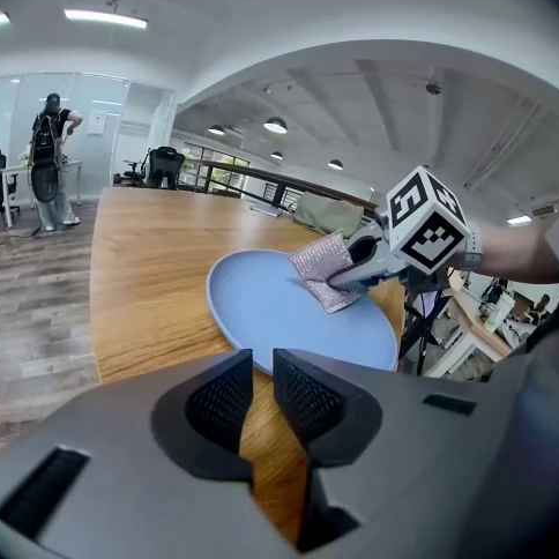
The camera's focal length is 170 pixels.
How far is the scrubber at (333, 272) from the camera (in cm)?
26.6
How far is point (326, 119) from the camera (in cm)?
423.6
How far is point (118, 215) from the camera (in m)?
0.34
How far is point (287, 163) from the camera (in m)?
6.20
